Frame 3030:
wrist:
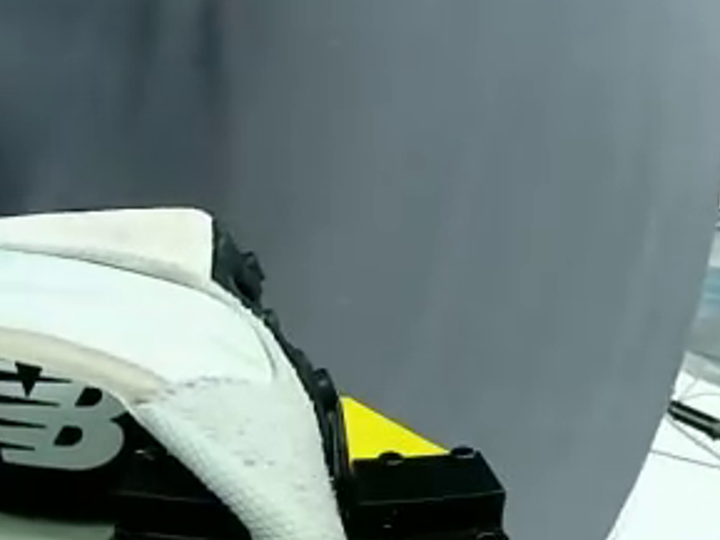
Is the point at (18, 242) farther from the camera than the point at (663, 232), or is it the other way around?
point at (663, 232)
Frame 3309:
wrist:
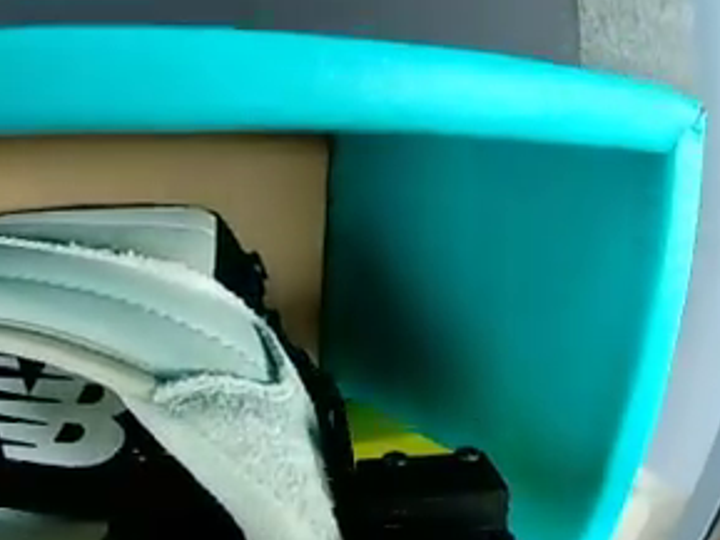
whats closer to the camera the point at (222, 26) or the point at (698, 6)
point at (222, 26)
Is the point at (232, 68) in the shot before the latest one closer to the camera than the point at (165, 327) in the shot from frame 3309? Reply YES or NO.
NO
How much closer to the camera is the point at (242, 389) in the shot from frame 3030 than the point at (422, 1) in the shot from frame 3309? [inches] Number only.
4.2
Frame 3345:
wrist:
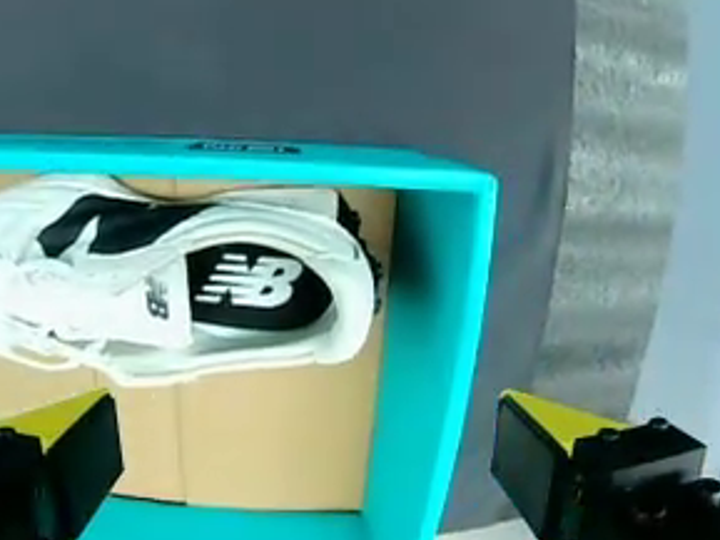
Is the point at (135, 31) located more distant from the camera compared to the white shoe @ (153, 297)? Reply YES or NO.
YES
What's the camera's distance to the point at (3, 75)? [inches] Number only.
11.1
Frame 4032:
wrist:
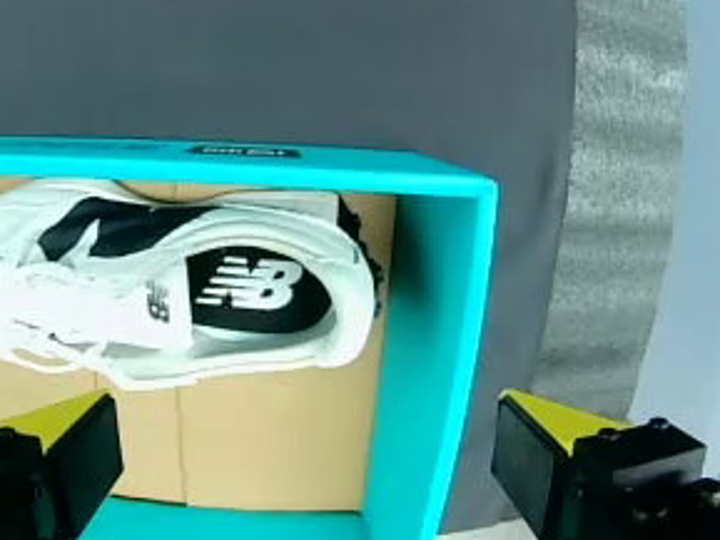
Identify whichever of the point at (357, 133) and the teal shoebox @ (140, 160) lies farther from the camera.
point at (357, 133)
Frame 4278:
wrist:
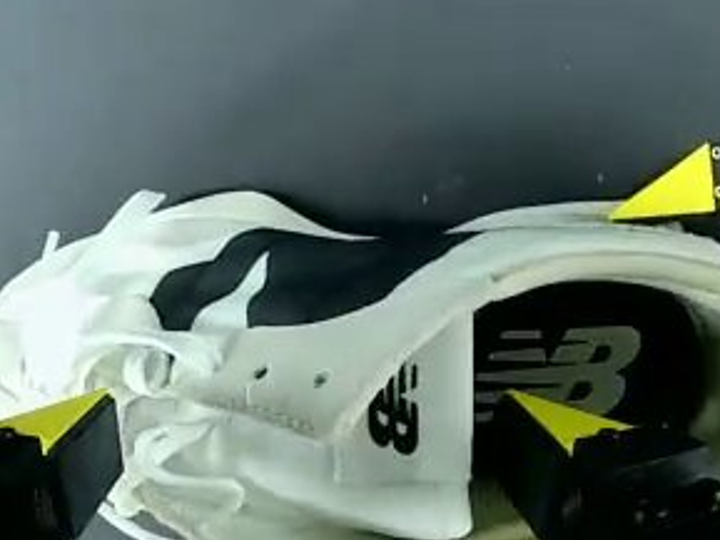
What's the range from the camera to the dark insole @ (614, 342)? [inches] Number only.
5.8
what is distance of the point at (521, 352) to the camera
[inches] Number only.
6.1
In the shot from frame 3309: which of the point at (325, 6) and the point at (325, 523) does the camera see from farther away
point at (325, 6)
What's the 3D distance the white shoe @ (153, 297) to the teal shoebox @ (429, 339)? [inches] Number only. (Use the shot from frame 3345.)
5.6
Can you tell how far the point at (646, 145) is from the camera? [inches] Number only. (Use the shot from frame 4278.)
6.7
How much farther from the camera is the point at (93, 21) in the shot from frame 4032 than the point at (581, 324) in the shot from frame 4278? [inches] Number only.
5.2
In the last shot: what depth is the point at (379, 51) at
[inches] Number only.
7.3
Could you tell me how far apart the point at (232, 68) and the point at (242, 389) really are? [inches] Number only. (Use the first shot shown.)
11.4
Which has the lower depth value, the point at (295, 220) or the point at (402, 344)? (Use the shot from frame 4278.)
point at (402, 344)
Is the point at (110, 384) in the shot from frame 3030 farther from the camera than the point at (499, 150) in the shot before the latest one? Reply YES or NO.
NO
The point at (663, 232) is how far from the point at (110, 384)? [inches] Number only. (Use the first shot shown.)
21.6
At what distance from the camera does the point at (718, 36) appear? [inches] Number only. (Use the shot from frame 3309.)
11.2
